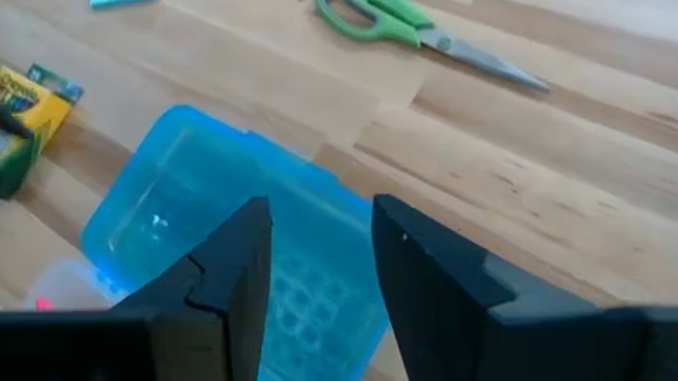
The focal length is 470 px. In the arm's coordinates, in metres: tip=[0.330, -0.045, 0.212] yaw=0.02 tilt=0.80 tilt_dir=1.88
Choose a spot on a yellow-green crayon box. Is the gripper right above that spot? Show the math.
Yellow-green crayon box: pixel (40, 96)
Going straight down, the gripper lands at: (396, 288)
Error right in the image: about -0.290 m
Error up in the image: about 0.164 m
Image right, in the arm's axes = (cos(yaw), sin(yaw)) = (cos(0.02), sin(0.02)) = (1.000, 0.020)
Image up, in the arm's axes = (-sin(yaw), cos(yaw)) = (-0.020, 1.000)
Move = error right * image right + error up * image up = -0.290 * (1.000, 0.020) + 0.164 * (-0.020, 1.000) = (-0.293, 0.158) m
New position = tip + move = (0.330, -0.045) + (-0.293, 0.158) = (0.037, 0.113) m
Distance to move = sqrt((-0.293)^2 + 0.158^2) = 0.333 m
Lined up (within 0.02 m)? 0.333 >= 0.02, so no
